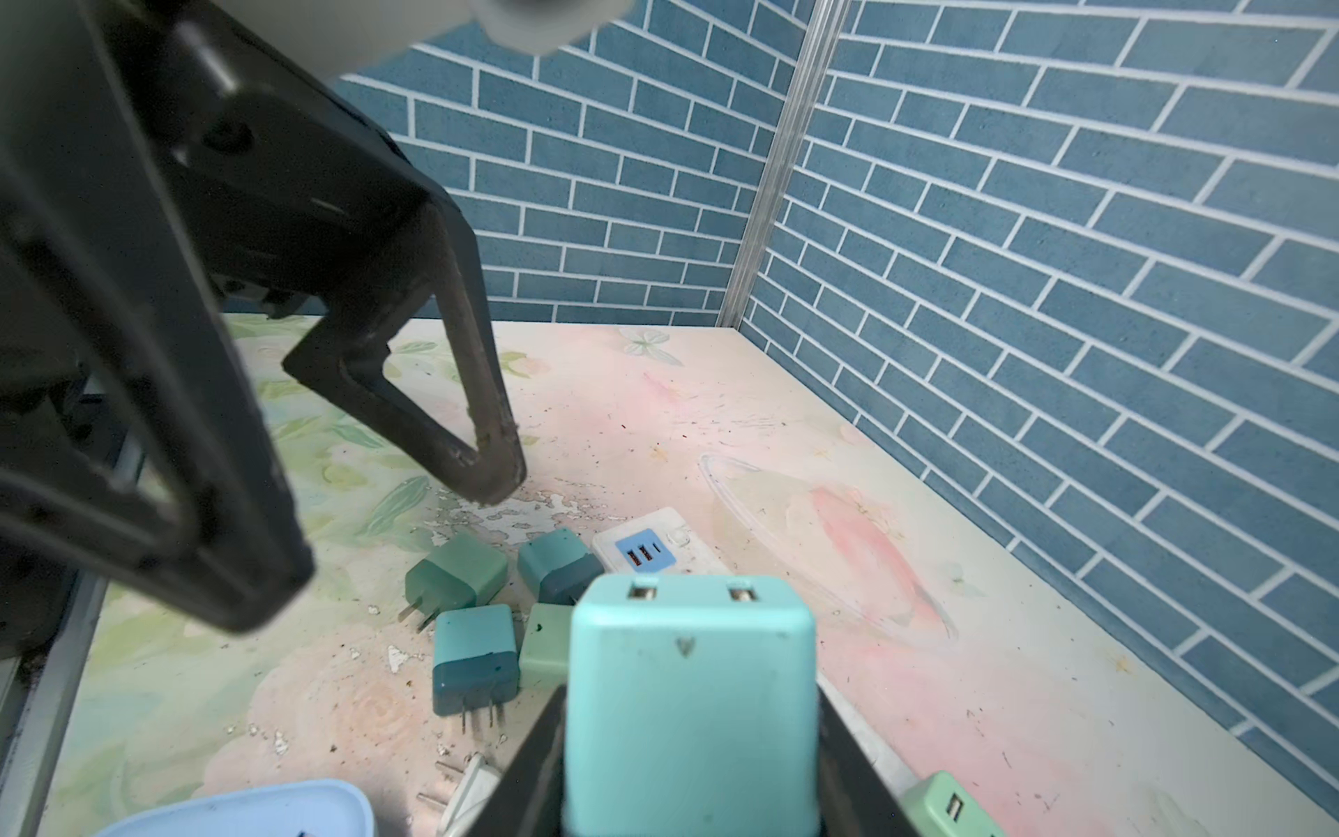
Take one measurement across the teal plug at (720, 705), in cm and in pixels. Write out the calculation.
True size: about 3.8 cm
Opposite edges: (567, 705), (817, 705)
Apparent size = 817 - 567 = 250 px
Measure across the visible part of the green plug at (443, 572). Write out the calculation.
True size: about 4.2 cm
Opposite edges: (430, 551), (465, 607)
Apparent size = sqrt((465 - 430)^2 + (607 - 551)^2) = 66 px
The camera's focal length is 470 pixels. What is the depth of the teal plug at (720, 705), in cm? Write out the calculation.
Depth = focal length * true size / apparent size = 470 * 3.8 / 250 = 7.1 cm
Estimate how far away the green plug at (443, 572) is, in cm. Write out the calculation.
Depth = focal length * true size / apparent size = 470 * 4.2 / 66 = 29.9 cm
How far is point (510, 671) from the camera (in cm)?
25.2
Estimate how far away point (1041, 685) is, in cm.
39.4
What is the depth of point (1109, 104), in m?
0.461
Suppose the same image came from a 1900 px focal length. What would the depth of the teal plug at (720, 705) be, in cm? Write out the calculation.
Depth = focal length * true size / apparent size = 1900 * 3.8 / 250 = 28.9 cm
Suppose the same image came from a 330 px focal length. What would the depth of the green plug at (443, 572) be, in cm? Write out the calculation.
Depth = focal length * true size / apparent size = 330 * 4.2 / 66 = 21.0 cm
